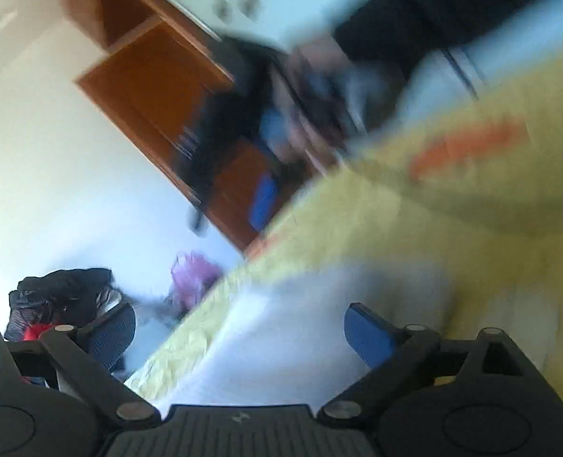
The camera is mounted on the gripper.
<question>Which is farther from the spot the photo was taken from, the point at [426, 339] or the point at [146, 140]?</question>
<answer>point at [146, 140]</answer>
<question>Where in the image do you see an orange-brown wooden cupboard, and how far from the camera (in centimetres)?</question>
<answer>[155, 83], 238 cm</answer>
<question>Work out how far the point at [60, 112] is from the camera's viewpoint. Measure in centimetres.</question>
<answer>215</answer>
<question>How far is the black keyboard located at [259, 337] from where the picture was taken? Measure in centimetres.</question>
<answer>Not in the image.</answer>
